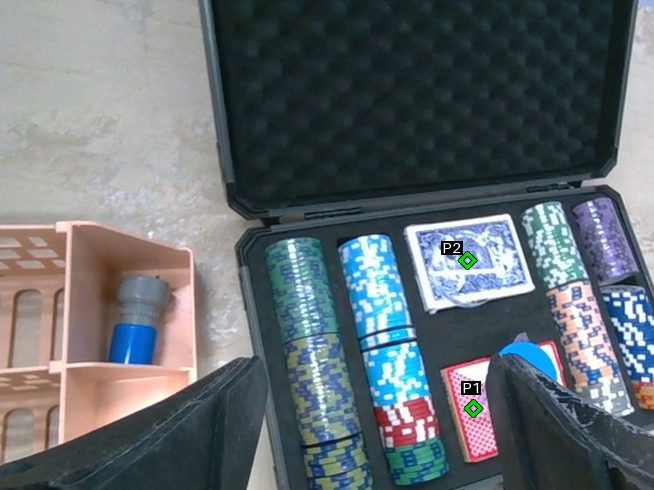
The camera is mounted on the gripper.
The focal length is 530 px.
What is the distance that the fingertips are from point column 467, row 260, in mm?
255
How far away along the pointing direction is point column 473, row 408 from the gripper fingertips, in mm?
95
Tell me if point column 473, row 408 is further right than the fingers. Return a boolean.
true
